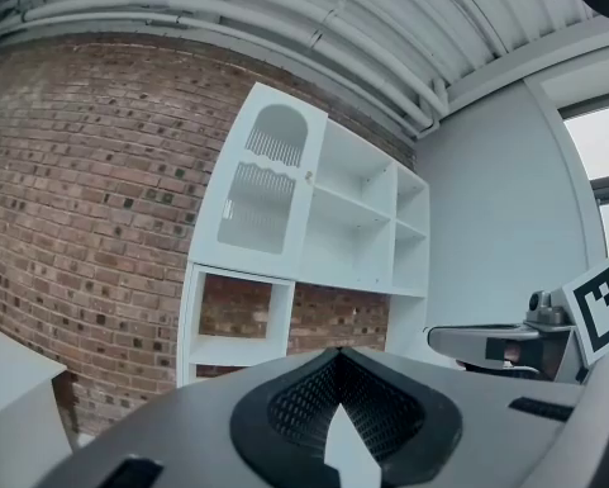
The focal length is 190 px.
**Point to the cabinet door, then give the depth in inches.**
(260, 184), 22.0 in

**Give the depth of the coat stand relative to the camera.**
Not found

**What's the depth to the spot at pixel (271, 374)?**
3.0 in

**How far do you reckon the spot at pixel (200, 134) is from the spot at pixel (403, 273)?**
49.0 in

